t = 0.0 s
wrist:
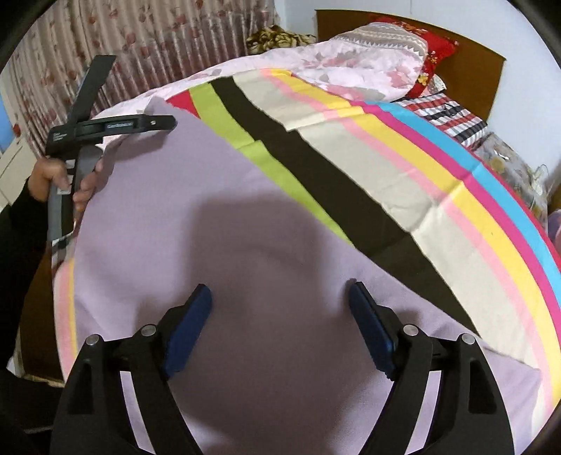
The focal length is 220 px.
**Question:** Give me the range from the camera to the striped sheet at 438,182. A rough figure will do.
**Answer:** 19 cm

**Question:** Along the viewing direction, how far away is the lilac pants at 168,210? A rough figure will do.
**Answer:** 18 cm

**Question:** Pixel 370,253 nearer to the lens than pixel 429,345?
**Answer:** nope

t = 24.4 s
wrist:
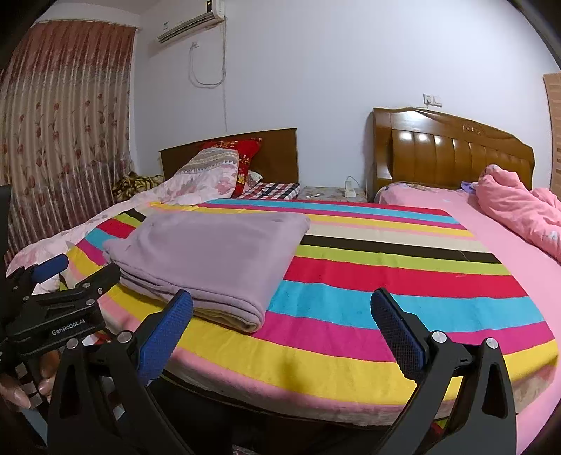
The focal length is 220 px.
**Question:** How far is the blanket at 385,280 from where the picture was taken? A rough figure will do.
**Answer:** 28 cm

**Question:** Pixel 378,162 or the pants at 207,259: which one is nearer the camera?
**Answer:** the pants at 207,259

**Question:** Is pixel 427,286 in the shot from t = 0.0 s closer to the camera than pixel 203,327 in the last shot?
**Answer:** yep

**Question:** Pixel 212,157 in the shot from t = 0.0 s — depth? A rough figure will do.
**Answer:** 22 cm

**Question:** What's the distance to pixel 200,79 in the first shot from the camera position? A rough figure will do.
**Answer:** 59 cm

